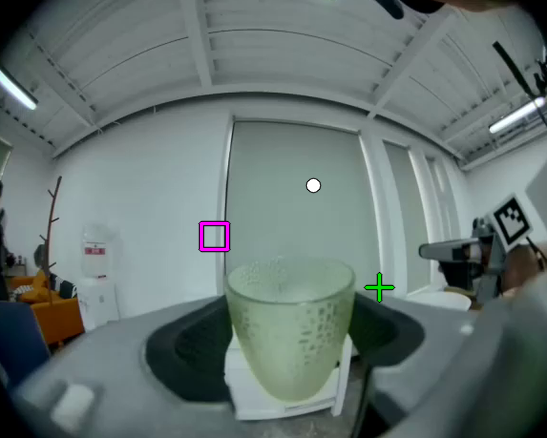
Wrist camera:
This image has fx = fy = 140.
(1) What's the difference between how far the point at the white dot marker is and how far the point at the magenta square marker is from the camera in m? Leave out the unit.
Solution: 0.33
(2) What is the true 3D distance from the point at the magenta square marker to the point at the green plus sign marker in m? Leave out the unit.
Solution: 1.79
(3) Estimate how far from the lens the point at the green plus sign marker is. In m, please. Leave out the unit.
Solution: 1.28
